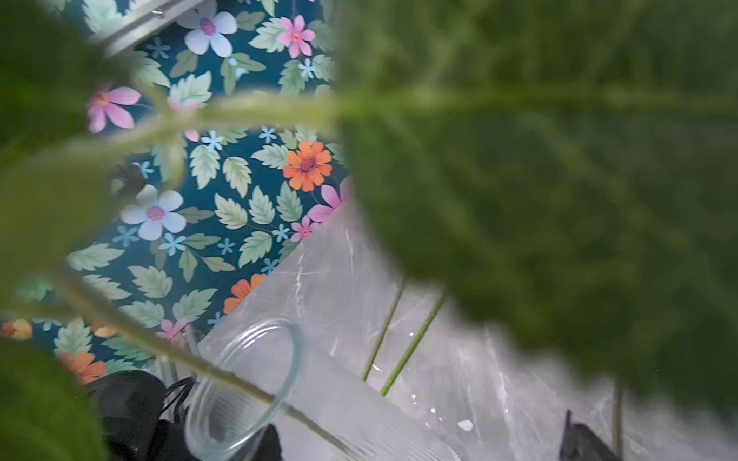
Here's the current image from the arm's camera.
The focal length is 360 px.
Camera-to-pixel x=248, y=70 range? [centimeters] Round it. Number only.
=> 70
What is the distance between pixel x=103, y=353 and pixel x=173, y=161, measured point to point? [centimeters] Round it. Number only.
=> 33
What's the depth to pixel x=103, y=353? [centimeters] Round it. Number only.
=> 69
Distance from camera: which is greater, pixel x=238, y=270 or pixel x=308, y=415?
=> pixel x=238, y=270
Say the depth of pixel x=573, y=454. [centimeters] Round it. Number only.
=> 8
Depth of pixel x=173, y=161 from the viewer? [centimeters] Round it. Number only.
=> 67
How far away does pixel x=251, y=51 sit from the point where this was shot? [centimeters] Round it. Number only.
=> 69
